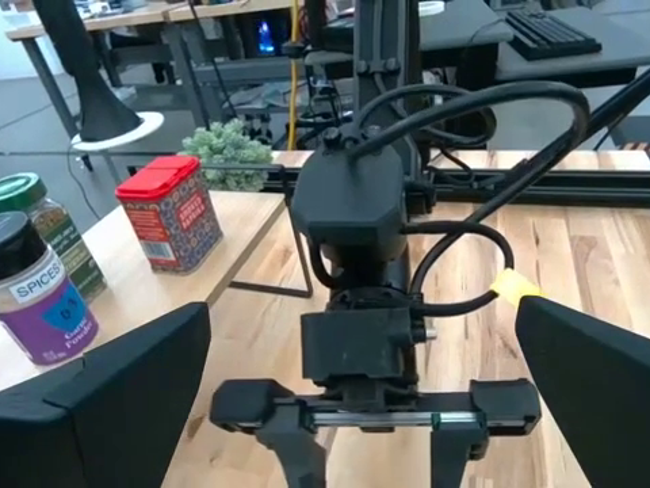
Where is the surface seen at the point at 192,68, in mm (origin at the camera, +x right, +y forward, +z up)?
(-756, 2506, 1003)

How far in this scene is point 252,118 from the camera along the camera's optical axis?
2.733m

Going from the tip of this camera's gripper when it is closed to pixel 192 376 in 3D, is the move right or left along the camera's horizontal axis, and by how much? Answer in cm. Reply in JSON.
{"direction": "left", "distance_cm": 4.0}

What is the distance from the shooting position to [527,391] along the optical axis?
0.738 ft

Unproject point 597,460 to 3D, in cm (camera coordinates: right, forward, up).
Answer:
(5.0, 7.9, -4.0)

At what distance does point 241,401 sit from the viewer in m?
0.258

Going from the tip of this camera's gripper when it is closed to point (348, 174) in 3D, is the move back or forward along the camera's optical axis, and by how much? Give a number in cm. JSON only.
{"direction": "forward", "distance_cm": 12.9}

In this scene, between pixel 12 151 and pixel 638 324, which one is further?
pixel 12 151

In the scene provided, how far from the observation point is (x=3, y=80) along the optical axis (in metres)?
4.534

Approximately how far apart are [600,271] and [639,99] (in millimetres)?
220

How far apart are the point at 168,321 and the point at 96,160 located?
11.860 ft

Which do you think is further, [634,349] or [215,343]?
[215,343]

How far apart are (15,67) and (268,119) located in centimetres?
322.7

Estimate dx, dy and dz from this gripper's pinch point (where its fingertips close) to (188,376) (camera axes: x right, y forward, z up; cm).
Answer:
(-4.0, -1.4, -0.9)

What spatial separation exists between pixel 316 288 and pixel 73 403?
503 millimetres

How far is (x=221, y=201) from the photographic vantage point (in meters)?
0.475

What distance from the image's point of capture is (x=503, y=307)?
1.608 feet

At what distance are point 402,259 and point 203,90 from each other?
2603mm

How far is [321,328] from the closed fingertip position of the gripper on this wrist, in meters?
0.107

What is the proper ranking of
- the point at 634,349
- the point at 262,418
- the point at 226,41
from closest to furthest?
1. the point at 634,349
2. the point at 262,418
3. the point at 226,41

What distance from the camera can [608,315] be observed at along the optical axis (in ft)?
1.509

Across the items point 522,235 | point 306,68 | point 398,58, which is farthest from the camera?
point 306,68

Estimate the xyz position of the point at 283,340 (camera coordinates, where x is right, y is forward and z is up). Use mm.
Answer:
(-47, 497, -110)

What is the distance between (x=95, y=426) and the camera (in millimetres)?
65

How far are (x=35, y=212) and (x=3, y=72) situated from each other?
5.219m

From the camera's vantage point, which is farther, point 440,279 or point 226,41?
point 226,41

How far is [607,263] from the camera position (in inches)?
20.60
